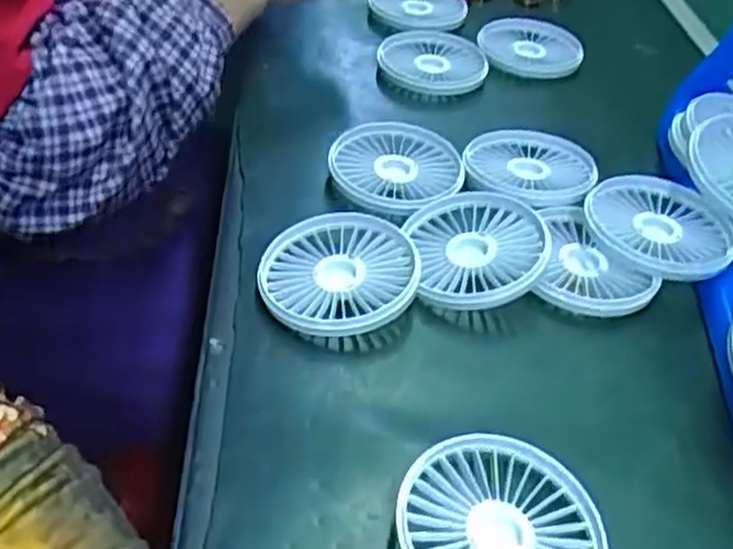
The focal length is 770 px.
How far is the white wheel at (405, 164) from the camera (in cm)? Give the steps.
Edges: (328, 170), (465, 170)
Actual span ≈ 9.3 cm
Span in pixels = 465 − 328 = 137 px
Depth = focal length × actual span / span in pixels = 770 × 9.3 / 137 = 52.3 cm
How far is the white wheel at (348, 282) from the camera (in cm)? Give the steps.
Edges: (256, 275), (420, 275)
Actual span ≈ 9.3 cm
Span in pixels = 420 − 256 = 164 px
Depth = focal length × actual span / span in pixels = 770 × 9.3 / 164 = 43.7 cm
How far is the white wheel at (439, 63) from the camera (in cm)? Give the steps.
Edges: (376, 53), (488, 73)
Actual span ≈ 9.7 cm
Span in pixels = √((488 − 376)² + (73 − 53)²) = 114 px
Depth = focal length × actual span / span in pixels = 770 × 9.7 / 114 = 65.5 cm
